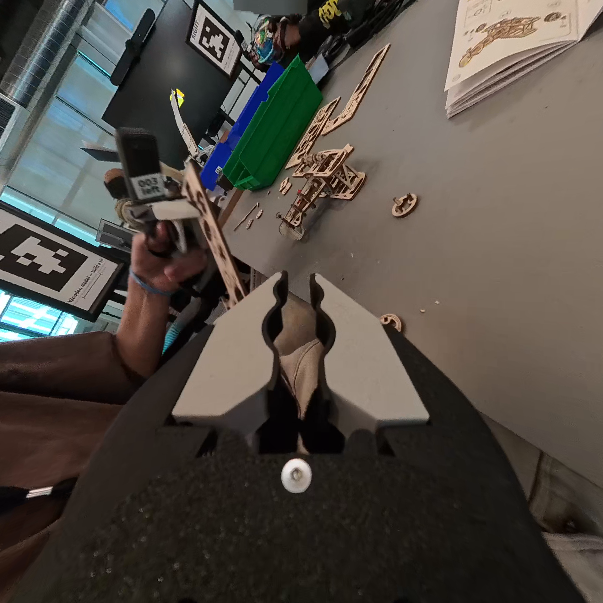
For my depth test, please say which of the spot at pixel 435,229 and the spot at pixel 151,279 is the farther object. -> The spot at pixel 151,279.
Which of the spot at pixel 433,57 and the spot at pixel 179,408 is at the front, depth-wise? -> The spot at pixel 179,408.
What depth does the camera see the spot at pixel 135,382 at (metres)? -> 0.412 m.
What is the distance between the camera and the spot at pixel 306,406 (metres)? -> 0.237 m.
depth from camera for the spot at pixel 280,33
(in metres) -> 0.906 m.
